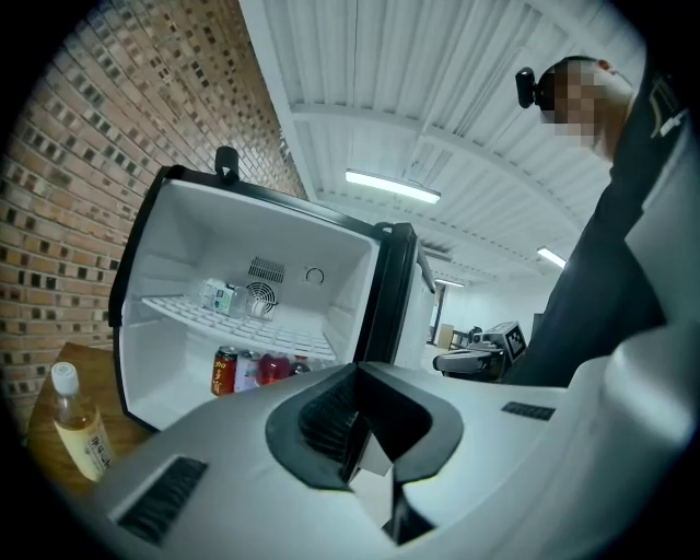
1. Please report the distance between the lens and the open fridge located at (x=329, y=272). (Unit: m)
That's 0.450 meters.
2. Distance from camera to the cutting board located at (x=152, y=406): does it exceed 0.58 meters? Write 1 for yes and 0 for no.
There isn't a cutting board in this view.
